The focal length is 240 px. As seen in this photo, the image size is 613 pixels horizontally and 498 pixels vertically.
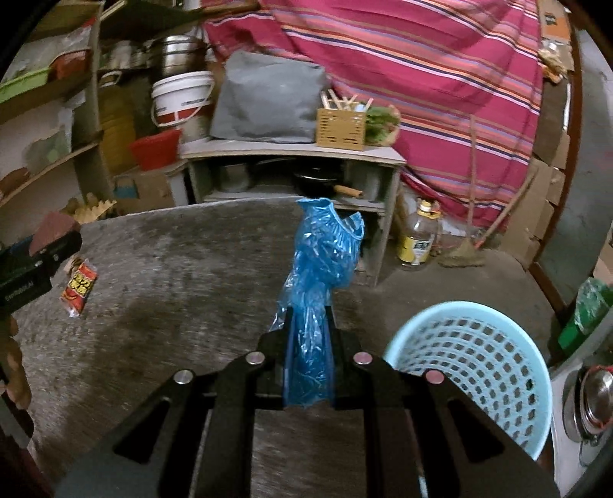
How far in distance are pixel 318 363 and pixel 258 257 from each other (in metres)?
0.246

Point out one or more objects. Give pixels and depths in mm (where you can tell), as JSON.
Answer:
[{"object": "oil bottle", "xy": [418, 238], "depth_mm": 982}, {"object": "light blue basket", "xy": [475, 368], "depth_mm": 265}, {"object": "crumpled blue plastic bag", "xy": [322, 268], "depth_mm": 122}, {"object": "red snack wrapper", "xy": [79, 287]}]

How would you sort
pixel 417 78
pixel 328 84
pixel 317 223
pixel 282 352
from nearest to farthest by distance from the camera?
pixel 282 352
pixel 317 223
pixel 328 84
pixel 417 78

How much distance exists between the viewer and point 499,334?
231mm

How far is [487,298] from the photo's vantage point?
899 millimetres

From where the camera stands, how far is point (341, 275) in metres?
0.124

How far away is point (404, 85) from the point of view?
79.8 centimetres

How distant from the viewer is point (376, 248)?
90.0 centimetres

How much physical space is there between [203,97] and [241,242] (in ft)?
2.784

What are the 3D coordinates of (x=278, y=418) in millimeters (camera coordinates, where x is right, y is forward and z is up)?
(-24, 161, -139)

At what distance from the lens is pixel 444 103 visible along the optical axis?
2.686ft

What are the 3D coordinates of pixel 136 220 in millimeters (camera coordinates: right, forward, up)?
(-368, 409, 69)

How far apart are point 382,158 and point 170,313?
0.677m

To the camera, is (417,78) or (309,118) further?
(417,78)

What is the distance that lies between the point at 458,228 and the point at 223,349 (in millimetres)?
1381

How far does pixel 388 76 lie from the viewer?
78.2cm

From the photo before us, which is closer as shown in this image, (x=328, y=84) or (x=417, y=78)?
(x=328, y=84)

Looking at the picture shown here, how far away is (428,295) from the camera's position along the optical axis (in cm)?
93.7
